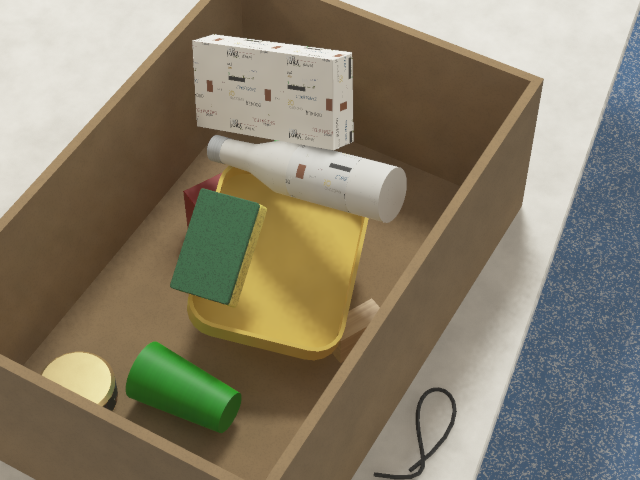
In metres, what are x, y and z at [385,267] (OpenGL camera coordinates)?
(0.077, -0.033, -1.681)

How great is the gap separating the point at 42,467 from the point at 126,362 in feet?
0.572

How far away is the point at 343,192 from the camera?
1.487 meters

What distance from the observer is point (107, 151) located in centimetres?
157.3

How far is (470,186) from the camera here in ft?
4.836

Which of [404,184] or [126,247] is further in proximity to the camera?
[126,247]

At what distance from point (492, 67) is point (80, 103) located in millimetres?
571

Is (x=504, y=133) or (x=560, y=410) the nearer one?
(x=504, y=133)

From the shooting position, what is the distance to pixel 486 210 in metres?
1.576

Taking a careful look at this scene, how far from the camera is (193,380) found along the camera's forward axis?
1.511 m

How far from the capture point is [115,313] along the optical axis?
5.382 feet

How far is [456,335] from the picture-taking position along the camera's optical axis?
1.624 m

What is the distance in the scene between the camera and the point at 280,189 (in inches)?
60.52

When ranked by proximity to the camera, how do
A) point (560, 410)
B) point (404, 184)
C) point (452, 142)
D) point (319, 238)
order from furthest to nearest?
1. point (560, 410)
2. point (452, 142)
3. point (319, 238)
4. point (404, 184)

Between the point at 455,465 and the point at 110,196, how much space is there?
49.2 centimetres

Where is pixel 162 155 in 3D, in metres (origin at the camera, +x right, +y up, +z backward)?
(-0.188, 0.101, -1.701)

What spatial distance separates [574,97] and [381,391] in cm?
58.2
